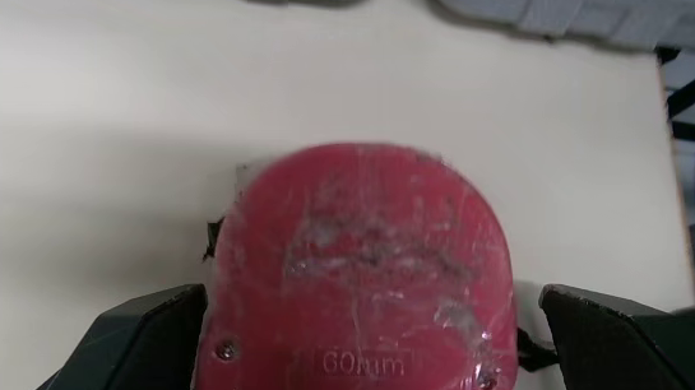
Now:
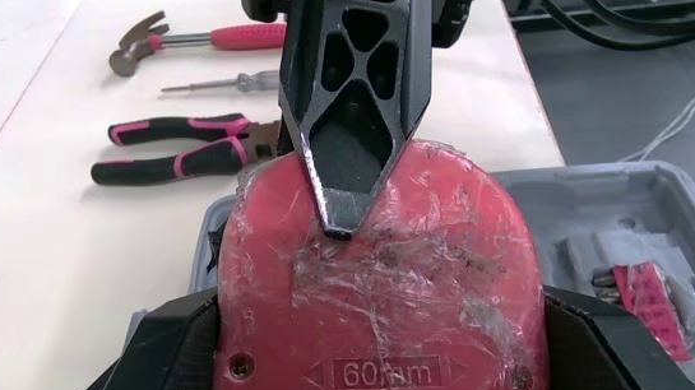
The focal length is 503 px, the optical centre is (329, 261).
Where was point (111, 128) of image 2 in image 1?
out of view
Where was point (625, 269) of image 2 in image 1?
out of view
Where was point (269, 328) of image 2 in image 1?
moved
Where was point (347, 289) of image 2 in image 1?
moved
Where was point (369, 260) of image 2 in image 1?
moved
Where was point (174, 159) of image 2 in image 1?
out of view
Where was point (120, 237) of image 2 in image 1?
out of view
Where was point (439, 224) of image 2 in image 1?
moved
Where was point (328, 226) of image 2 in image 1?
moved
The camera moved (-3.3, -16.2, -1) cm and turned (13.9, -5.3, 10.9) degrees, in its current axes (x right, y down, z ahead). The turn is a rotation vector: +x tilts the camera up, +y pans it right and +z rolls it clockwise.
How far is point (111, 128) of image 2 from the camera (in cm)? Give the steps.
In image 1: out of view, so can't triangulate
Estimated depth: about 33.3 cm
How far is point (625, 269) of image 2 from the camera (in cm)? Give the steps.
In image 1: out of view, so can't triangulate
Estimated depth: about 21.9 cm
